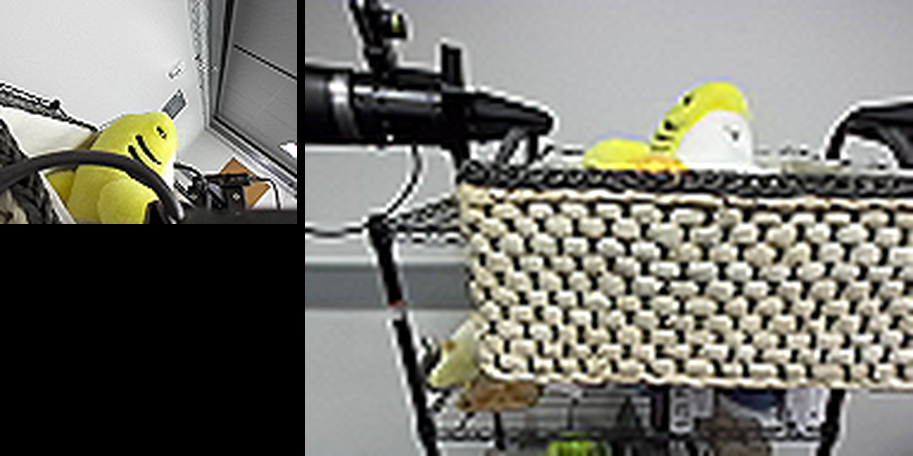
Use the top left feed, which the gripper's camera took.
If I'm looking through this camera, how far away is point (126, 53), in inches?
39.5 in
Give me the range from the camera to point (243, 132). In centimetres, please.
450.1 cm
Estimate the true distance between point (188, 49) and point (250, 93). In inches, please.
64.2 in
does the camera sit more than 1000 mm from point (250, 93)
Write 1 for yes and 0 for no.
1
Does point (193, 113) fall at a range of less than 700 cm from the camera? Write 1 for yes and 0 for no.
1
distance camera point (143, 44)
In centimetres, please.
105.9 cm
